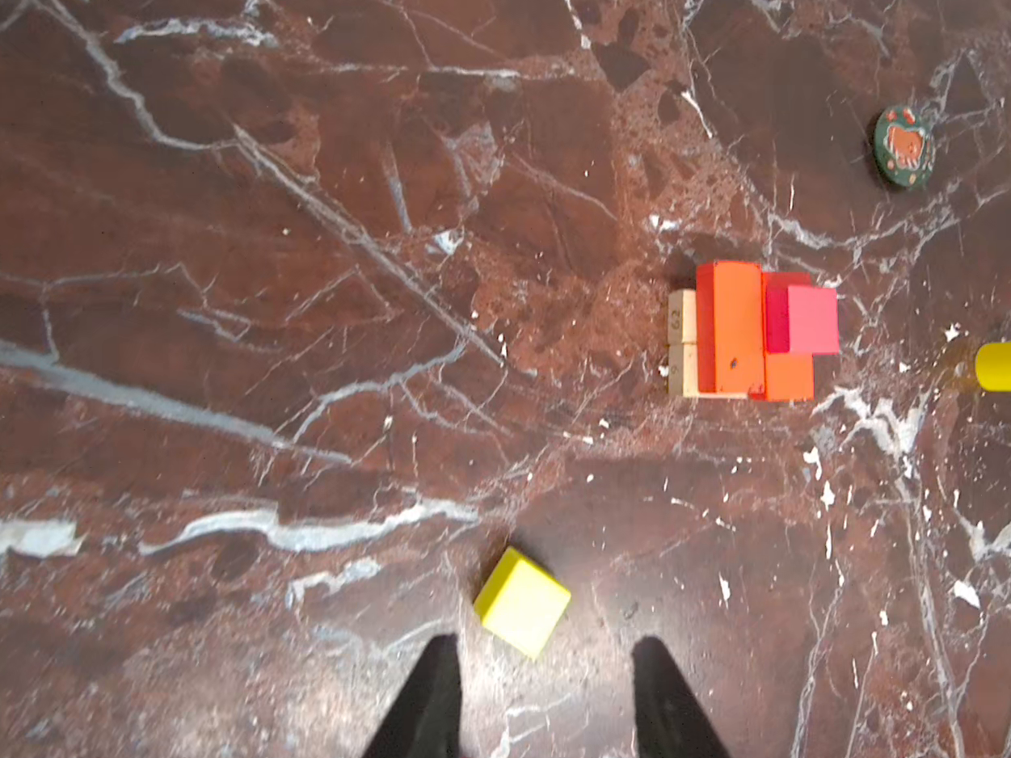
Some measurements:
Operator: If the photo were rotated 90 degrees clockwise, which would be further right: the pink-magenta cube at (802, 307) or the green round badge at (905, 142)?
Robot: The green round badge
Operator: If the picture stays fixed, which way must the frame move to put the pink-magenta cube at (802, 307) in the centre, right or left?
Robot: Right
